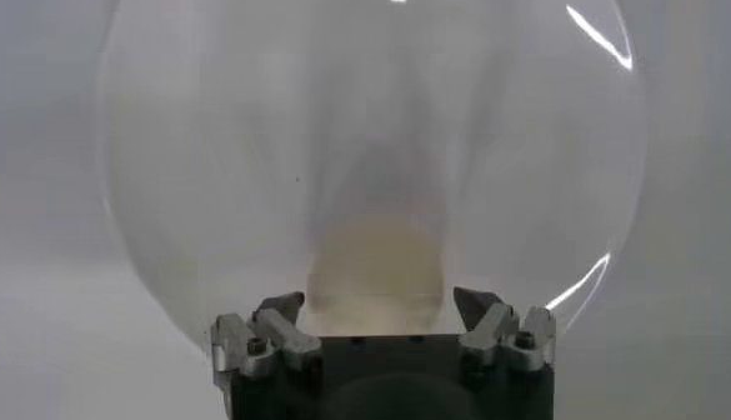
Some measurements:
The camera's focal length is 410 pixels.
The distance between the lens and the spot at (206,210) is 0.24 metres.
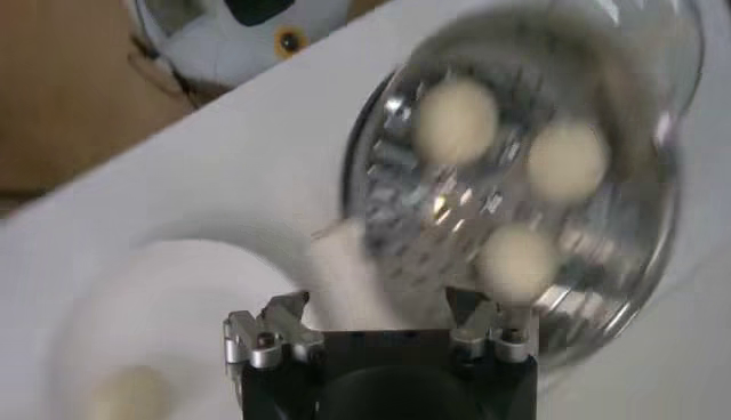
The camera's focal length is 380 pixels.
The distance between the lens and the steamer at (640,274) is 0.34 metres.
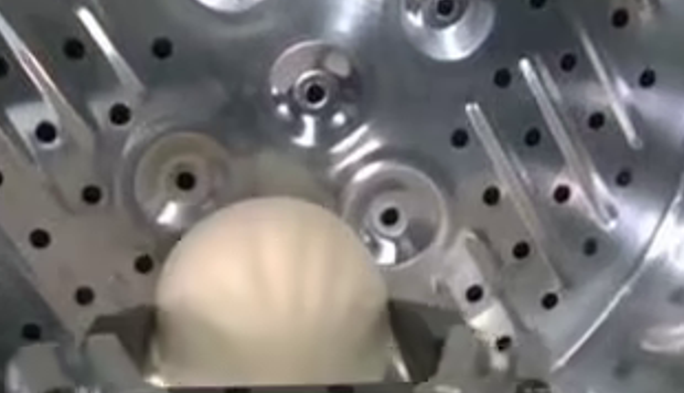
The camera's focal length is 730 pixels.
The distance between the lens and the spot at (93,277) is 0.24 metres.
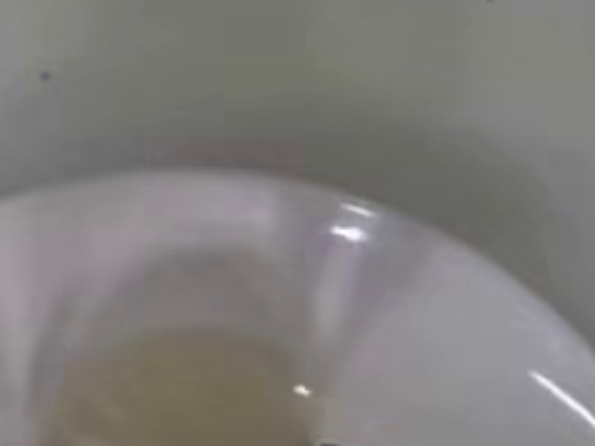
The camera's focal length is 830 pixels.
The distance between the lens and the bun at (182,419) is 0.24 metres.
